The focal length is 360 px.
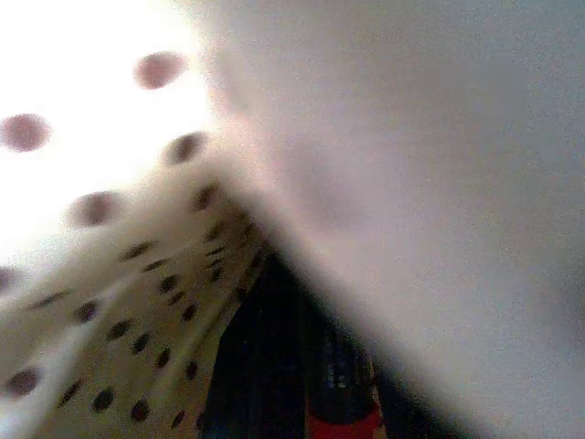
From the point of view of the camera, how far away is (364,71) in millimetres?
60

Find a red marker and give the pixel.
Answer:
[342, 422]

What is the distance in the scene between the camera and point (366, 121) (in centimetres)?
6.2

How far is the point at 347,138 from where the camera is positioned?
61 mm

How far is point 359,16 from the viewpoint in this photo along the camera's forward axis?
0.058m

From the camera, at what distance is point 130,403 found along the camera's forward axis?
2.57 inches

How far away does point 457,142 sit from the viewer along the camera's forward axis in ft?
0.220

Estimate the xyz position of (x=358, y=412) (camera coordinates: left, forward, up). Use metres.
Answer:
(-0.012, 0.059, -0.032)

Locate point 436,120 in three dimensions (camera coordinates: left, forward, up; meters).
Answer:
(-0.028, 0.066, 0.019)

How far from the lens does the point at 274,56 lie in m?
0.054

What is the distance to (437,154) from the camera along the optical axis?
0.066m
